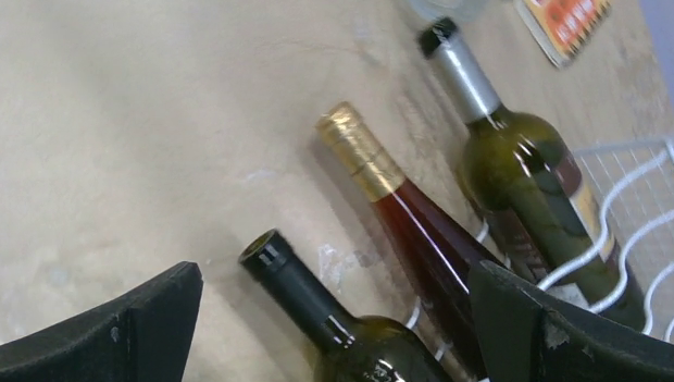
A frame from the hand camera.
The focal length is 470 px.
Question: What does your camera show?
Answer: Three bottles lie on or beside a white wire rack on a pale, worn surface, with my two dark gripper fingers at the bottom corners of the view.

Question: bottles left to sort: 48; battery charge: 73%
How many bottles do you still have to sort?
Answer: I still have 48 bottles to sort.

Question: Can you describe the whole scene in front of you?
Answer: I'm looking down at a pale, scuffed surface with three bottles on the right half: a dark one with an uncovered neck, a reddish one with gold foil, and a dark green one with a silver and black neck. White wire rack bars run along the right side, and a spiral-bound orange notebook and part of a clear object sit near the top. My two dark gripper fingers reach in from the lower left and lower right.

Question: Does the dark open-necked bottle seen at (x=359, y=356) appear closer to the camera than point (x=412, y=123) in this picture? Return JSON.
Answer: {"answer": true}

Question: The gold-foiled bottle seen at (x=414, y=225) to the dark open-necked bottle seen at (x=359, y=356), how far, in mm? Return JSON.
Answer: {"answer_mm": 91}

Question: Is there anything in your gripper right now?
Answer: No, my gripper is open and isn't holding anything.

Question: Can you see whether point (x=62, y=44) or point (x=278, y=147) is farther from the camera? Return JSON.
Answer: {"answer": "point (x=278, y=147)"}

